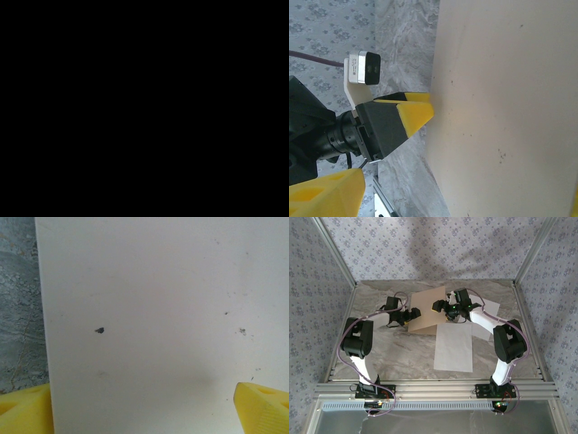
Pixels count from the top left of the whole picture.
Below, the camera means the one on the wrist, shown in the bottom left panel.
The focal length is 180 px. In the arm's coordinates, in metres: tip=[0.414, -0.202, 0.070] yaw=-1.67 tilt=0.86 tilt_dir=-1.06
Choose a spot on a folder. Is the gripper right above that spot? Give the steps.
Folder: at (153, 316)
Spot straight below the gripper: (148, 392)
Error right in the image ≈ 0.004 m
Error up in the image ≈ 0.041 m
Image right, in the arm's axes = (cos(yaw), sin(yaw)) = (cos(-1.67), sin(-1.67)) = (-0.099, -0.995)
Image up, in the arm's axes = (-sin(yaw), cos(yaw)) = (0.995, -0.099)
Move = error right × image right + error up × image up = 0.004 × (-0.099, -0.995) + 0.041 × (0.995, -0.099) = (0.040, -0.008) m
New position = tip + move = (0.414, -0.202) + (0.040, -0.008) = (0.454, -0.210) m
Length of the move = √(0.040² + (-0.008)²) = 0.041 m
Lined up (within 0.02 m)? 0.041 ≥ 0.02, so no
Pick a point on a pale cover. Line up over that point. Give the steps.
Pale cover: at (158, 307)
Spot straight below the gripper: (148, 392)
Error right in the image ≈ 0.006 m
Error up in the image ≈ 0.045 m
Image right, in the arm's axes = (cos(yaw), sin(yaw)) = (cos(-1.67), sin(-1.67)) = (-0.099, -0.995)
Image up, in the arm's axes = (-sin(yaw), cos(yaw)) = (0.995, -0.099)
Move = error right × image right + error up × image up = 0.006 × (-0.099, -0.995) + 0.045 × (0.995, -0.099) = (0.044, -0.010) m
New position = tip + move = (0.414, -0.202) + (0.044, -0.010) = (0.458, -0.212) m
Length of the move = √(0.044² + (-0.010)²) = 0.045 m
Lined up to begin with (within 0.02 m)? 0.045 ≥ 0.02, so no
